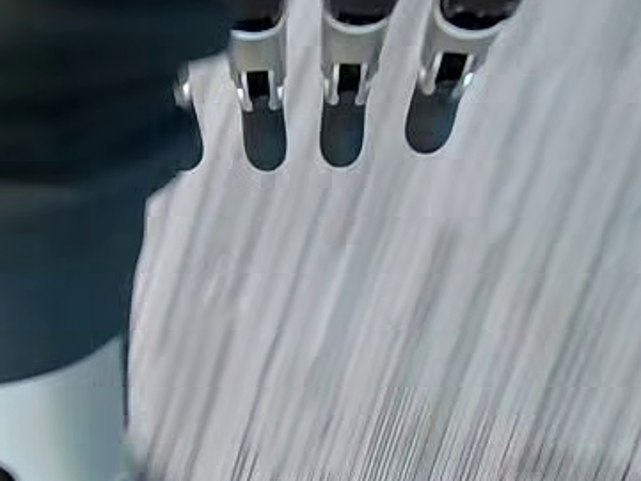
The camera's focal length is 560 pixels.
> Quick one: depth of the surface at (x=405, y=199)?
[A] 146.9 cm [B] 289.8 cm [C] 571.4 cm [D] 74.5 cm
D
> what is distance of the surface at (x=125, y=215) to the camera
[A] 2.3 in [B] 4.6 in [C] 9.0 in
A
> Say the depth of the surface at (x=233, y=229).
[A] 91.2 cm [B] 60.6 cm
A
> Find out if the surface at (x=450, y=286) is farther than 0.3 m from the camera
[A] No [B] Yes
B
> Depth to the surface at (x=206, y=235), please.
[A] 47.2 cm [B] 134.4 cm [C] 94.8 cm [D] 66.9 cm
C
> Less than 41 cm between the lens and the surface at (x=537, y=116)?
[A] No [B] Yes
A
